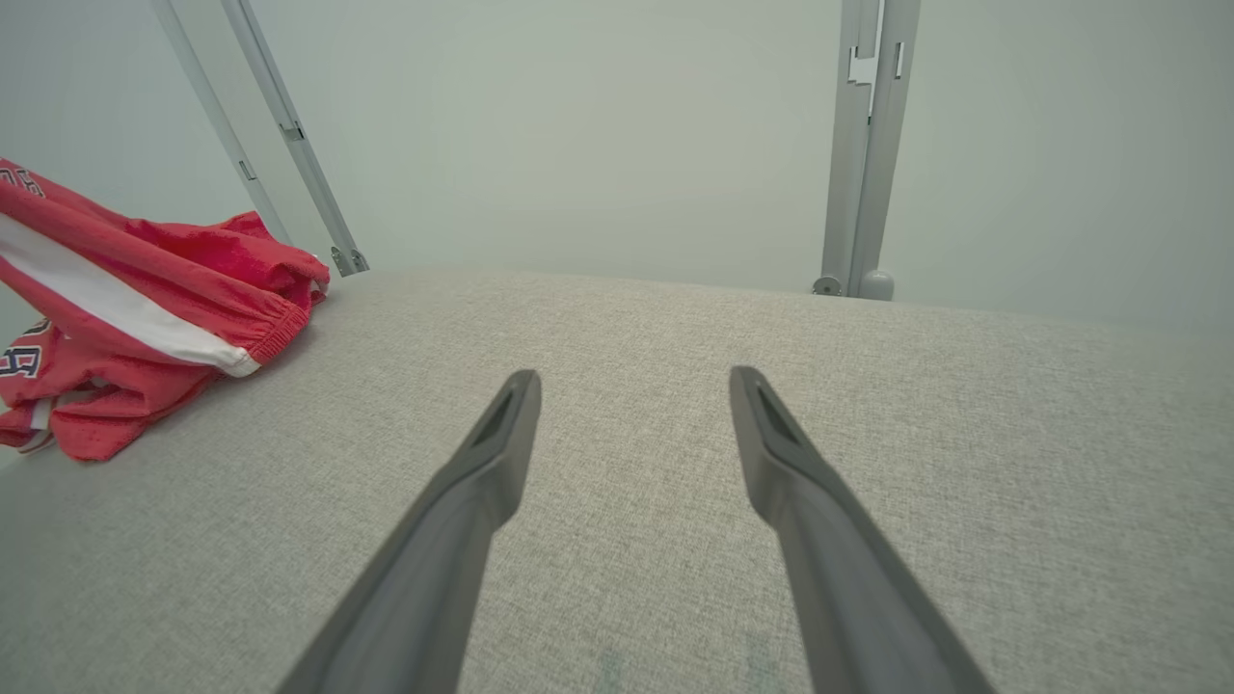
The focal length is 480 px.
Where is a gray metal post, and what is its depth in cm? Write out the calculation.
Position in the image: (867, 145)
Edges: (831, 144), (898, 150)
Size in pixels = sqrt((898 - 831)^2 + (150 - 144)^2) = 67 px
Actual size ≈ 7.2 cm
Distance = focal length * actual size / size in pixels = 480 * 7.2 / 67 = 51.6 cm
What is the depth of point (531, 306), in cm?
39.1
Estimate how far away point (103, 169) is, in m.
0.675
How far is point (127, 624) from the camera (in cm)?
20.2
